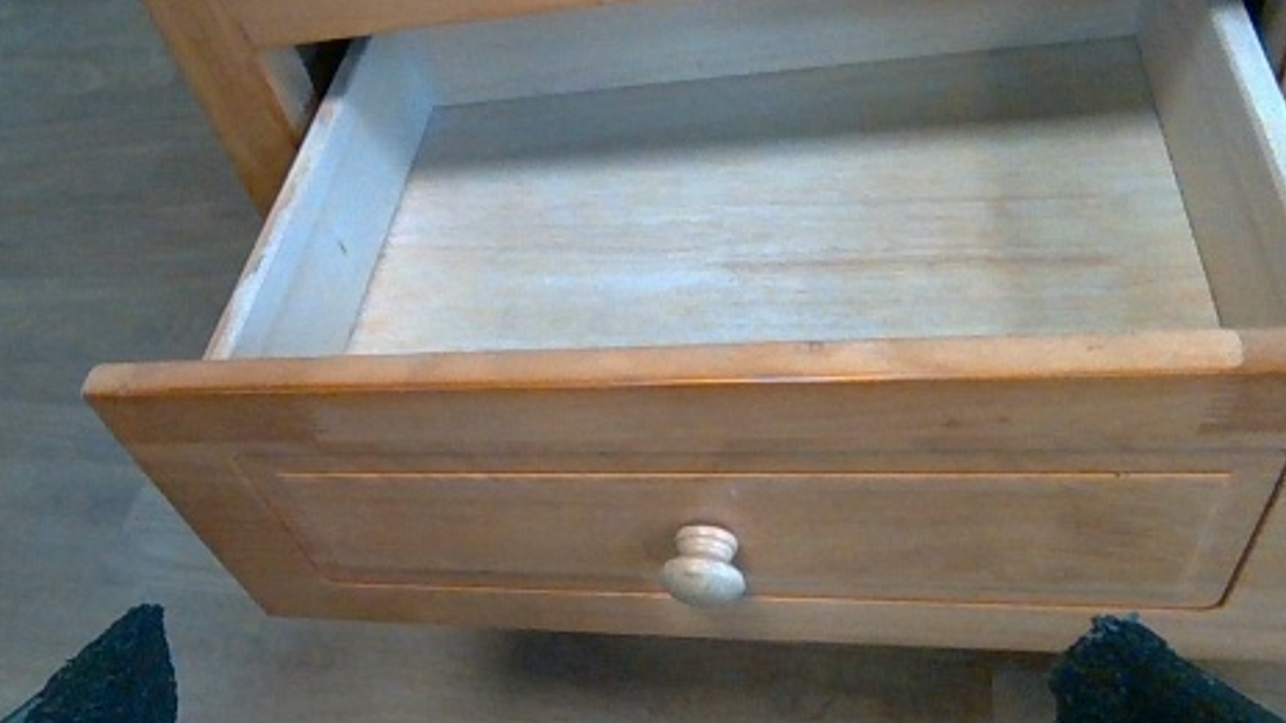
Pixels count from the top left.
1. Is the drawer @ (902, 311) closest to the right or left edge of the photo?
right
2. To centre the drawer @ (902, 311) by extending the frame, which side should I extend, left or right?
right
